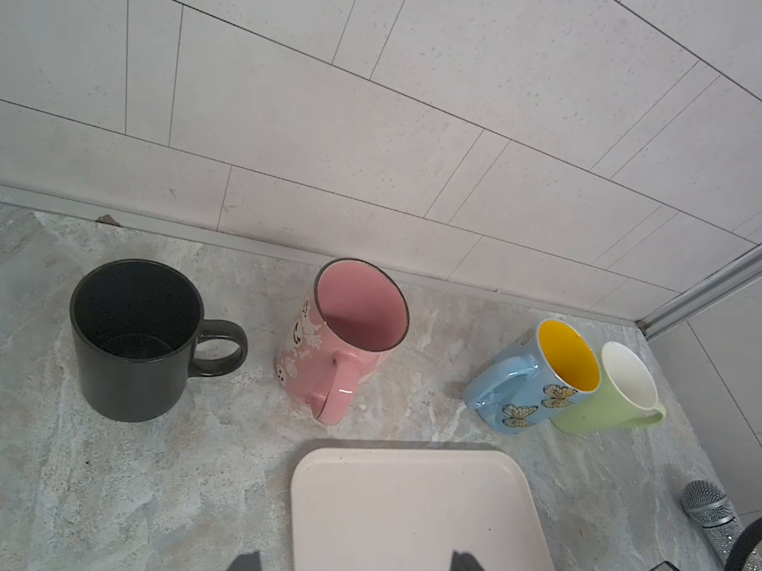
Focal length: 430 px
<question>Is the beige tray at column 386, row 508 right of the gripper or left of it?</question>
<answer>Right</answer>
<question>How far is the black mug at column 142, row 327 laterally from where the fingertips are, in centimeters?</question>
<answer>Left 17.9 centimeters</answer>
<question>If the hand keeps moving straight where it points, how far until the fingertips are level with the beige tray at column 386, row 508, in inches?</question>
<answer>8.4 inches</answer>
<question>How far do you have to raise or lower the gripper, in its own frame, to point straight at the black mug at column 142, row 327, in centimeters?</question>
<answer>Down 7.6 centimeters</answer>
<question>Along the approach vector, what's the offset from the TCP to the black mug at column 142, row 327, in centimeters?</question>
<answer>25.5 centimeters</answer>
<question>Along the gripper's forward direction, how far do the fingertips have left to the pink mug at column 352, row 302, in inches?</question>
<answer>11.8 inches</answer>
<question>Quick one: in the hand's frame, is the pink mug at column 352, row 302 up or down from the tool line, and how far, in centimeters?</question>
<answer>Down 7.6 centimeters</answer>
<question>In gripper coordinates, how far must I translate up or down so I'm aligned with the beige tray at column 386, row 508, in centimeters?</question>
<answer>Down 22.7 centimeters</answer>
